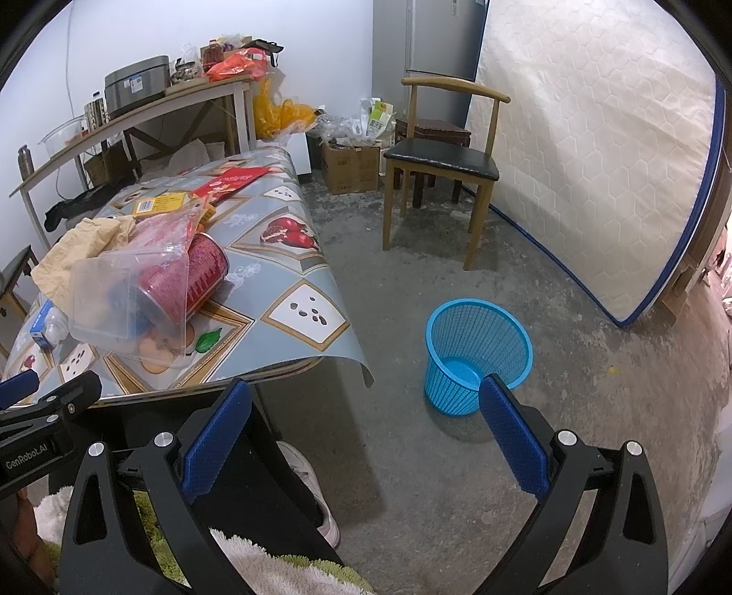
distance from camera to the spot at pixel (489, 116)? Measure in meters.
roughly 1.292 meters
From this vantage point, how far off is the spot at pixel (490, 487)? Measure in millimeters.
roughly 522 millimeters
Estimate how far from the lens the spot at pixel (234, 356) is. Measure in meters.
roughly 0.215 meters
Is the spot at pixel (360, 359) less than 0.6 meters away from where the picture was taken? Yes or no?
yes
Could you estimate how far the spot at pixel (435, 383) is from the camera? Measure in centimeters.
roughly 60.7 centimeters
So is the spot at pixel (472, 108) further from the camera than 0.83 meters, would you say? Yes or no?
yes
